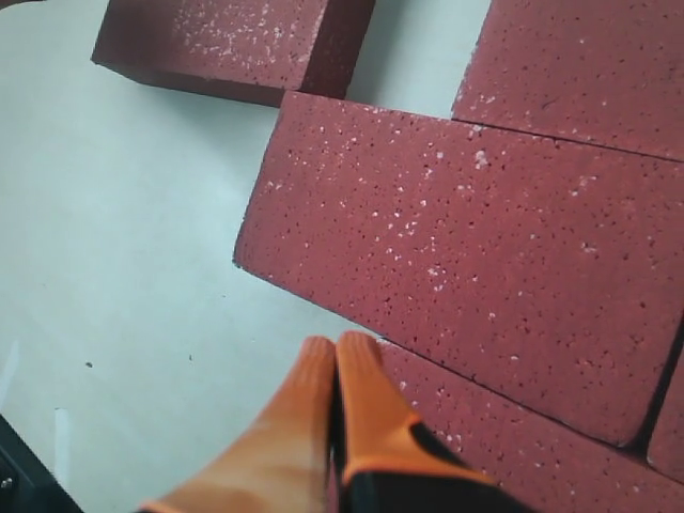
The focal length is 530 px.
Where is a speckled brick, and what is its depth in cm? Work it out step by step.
Pixel: (518, 259)
Endpoints: (431, 360), (507, 131)
Span in pixels = √((507 − 431)² + (360 − 131)²) = 241 px
Physical span ≈ 11.6 cm
Depth = focal length × physical span / span in pixels = 530 × 11.6 / 241 = 25.5 cm
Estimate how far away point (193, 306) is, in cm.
41.5
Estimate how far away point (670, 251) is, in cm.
21.3
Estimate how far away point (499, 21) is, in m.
0.267
